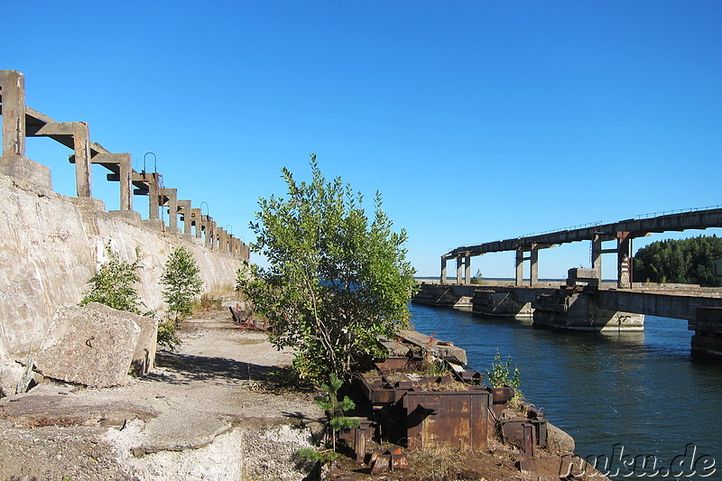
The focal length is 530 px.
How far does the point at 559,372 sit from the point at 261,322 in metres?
13.0

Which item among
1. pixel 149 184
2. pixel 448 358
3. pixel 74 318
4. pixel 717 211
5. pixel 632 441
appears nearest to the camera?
pixel 74 318

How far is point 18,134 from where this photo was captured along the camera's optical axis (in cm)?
1122

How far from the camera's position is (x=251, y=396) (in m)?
8.48

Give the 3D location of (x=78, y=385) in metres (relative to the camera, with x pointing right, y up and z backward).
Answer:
(-4.20, -2.16, -7.80)

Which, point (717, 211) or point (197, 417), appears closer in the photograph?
point (197, 417)

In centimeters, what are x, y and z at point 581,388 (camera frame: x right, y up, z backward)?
(816, -548, -1942)

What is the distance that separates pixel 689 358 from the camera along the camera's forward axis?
1063 inches

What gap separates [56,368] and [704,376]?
2438 cm

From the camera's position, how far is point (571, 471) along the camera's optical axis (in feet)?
22.2

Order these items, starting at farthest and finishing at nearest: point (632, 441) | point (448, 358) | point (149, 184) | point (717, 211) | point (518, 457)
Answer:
1. point (717, 211)
2. point (149, 184)
3. point (632, 441)
4. point (448, 358)
5. point (518, 457)

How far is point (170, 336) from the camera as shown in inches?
457

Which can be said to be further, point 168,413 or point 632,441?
point 632,441

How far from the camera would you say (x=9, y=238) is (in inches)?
342

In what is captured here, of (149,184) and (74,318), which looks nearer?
(74,318)

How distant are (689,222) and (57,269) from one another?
3955cm

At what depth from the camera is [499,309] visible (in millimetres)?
55562

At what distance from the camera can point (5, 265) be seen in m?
8.30

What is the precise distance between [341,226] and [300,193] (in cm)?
102

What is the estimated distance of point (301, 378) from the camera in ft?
29.7

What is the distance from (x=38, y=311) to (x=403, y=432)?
20.7 feet

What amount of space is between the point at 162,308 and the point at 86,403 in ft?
37.7

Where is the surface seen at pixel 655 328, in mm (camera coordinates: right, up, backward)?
(25853, -7681, -46062)
